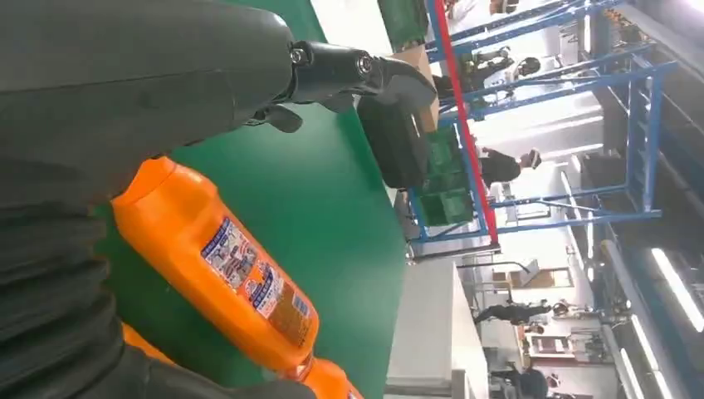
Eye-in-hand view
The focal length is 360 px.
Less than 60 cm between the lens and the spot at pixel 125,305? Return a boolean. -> True
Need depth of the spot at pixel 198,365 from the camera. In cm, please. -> Approximately 34.2 cm
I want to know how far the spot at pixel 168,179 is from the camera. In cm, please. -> Approximately 28.0 cm
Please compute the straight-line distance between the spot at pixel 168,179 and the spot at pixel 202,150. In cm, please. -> Approximately 10.5 cm
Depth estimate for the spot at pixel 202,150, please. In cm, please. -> Approximately 37.6 cm
